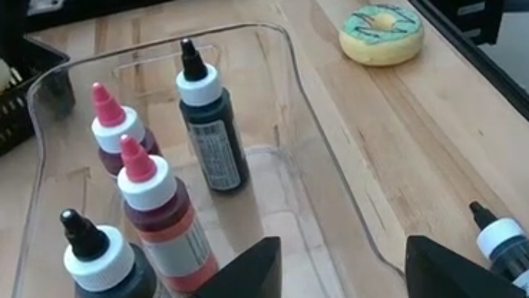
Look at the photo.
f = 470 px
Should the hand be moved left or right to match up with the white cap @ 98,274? Left, I think.
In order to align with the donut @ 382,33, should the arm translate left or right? Right, judging by the image.
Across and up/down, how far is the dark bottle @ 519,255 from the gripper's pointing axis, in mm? The gripper should go 111 mm right and 79 mm down.
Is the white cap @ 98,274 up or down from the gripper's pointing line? To aim directly at the white cap @ 98,274, the end effector must shift, in its own frame, down.
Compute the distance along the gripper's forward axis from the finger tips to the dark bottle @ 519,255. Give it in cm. Approximately 13.5 cm.
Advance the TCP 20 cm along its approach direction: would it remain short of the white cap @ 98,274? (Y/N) N
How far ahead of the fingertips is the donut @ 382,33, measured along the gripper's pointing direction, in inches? 14.3 in.
